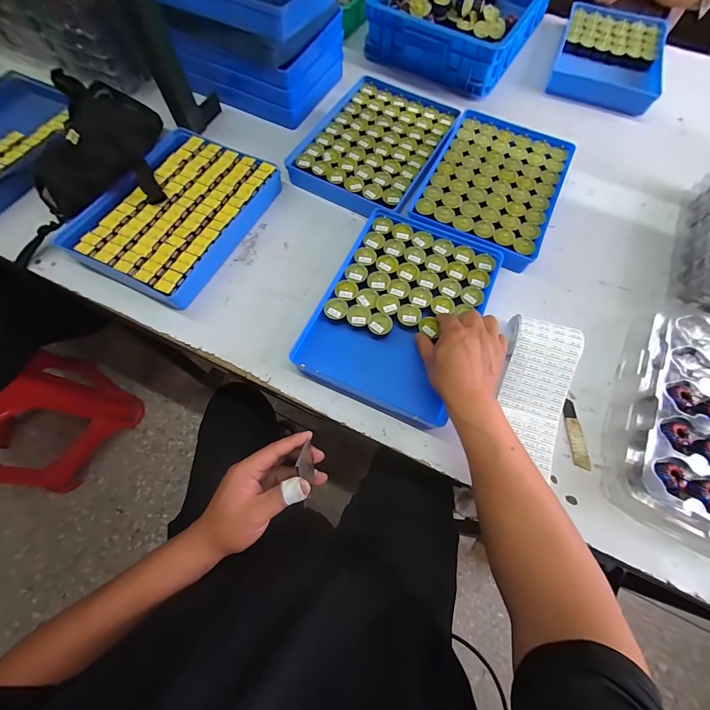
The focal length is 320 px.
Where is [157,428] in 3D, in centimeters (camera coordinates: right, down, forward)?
(-73.6, 27.5, 118.3)

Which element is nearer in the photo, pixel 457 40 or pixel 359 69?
pixel 457 40

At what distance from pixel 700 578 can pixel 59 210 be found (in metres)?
1.08

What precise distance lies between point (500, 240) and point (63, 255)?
744mm

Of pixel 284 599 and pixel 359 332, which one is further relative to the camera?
pixel 359 332

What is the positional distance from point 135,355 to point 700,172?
65.22 inches

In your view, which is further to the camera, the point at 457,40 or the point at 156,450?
the point at 156,450

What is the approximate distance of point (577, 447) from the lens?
17.04 inches

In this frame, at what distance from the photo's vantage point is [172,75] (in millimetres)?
566

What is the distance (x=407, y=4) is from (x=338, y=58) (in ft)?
0.63

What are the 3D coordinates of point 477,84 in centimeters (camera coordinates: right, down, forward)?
(27.0, -59.5, 70.9)

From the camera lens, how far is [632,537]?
1.282 feet

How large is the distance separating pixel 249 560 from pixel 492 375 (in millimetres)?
340

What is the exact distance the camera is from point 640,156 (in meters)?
0.67

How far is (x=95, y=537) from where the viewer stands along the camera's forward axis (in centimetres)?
104.6

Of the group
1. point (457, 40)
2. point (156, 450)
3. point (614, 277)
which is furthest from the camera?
point (156, 450)

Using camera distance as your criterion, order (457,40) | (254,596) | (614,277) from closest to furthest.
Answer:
(254,596)
(614,277)
(457,40)

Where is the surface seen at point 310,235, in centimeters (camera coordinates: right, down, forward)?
(-7.9, -21.2, 57.3)

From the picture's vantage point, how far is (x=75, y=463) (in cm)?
111.4

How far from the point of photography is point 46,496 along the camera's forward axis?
1.10m

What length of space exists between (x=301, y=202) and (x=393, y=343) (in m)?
0.34

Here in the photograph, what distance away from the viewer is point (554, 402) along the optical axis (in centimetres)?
44.3

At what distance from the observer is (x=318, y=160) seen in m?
0.60
